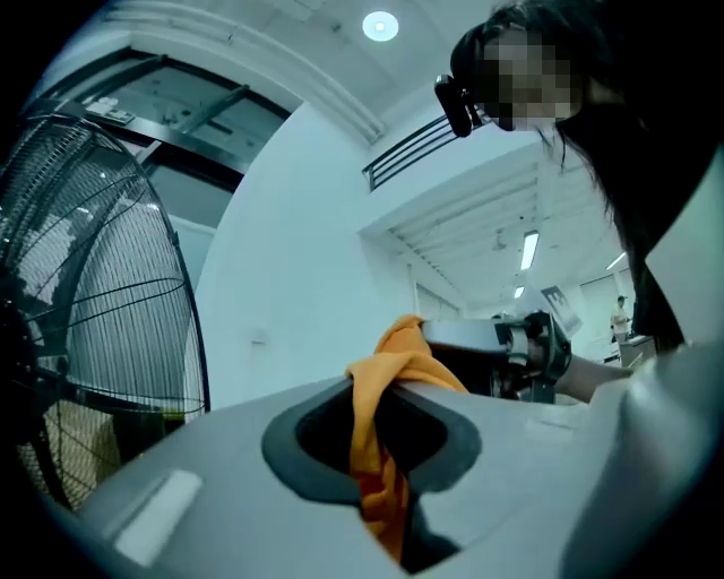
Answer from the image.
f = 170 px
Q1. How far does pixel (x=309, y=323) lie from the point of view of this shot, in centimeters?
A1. Approx. 109 centimeters.

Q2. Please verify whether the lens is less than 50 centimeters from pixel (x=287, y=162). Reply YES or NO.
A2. NO.

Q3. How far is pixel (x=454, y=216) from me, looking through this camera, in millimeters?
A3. Approx. 1779 millimeters.

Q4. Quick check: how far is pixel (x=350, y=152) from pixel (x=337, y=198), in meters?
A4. Approx. 1.19 meters.

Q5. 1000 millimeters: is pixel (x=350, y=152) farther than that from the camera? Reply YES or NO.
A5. YES.

